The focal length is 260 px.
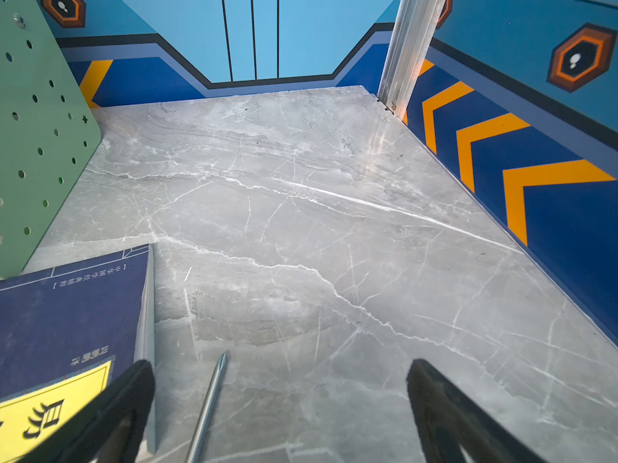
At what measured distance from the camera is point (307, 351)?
171mm

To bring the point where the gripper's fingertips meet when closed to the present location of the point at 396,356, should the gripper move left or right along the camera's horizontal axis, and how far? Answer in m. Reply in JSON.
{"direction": "right", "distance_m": 0.067}

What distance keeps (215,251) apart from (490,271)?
0.731 ft

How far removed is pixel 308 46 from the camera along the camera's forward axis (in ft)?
1.274

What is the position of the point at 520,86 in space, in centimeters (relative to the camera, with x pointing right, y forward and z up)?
(21.5, 29.3, 14.1)

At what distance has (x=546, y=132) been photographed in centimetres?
27.8

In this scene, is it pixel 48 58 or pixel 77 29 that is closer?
pixel 48 58

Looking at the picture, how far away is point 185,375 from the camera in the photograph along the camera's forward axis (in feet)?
0.500

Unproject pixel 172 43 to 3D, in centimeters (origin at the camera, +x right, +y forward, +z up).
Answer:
(-18.8, 33.0, 24.1)

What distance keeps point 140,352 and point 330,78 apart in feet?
1.439

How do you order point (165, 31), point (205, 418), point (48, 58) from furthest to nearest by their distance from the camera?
point (165, 31)
point (48, 58)
point (205, 418)

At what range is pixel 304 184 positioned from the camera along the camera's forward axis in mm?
273

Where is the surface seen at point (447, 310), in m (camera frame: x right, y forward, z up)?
(0.097, 0.201, -0.053)

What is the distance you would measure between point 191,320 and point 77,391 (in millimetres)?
66

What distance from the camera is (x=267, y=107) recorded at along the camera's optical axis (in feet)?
1.226

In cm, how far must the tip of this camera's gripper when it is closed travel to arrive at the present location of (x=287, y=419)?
7.3

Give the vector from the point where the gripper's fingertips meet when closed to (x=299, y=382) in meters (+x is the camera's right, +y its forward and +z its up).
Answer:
(0.005, 0.065, -0.037)

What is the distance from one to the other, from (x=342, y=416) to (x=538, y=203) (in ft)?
0.931

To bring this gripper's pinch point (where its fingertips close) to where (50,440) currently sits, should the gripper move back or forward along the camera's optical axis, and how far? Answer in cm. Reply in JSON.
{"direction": "back", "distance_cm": 3.9}

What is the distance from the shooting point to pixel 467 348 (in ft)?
0.610

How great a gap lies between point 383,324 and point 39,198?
29.4cm

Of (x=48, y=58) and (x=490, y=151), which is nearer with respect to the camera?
(x=48, y=58)

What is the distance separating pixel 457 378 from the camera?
173 millimetres

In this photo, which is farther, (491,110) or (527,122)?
(491,110)

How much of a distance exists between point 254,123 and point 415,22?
10.51 inches

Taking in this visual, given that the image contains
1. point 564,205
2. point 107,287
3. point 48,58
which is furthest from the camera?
point 564,205

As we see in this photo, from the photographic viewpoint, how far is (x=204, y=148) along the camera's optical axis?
11.72 inches
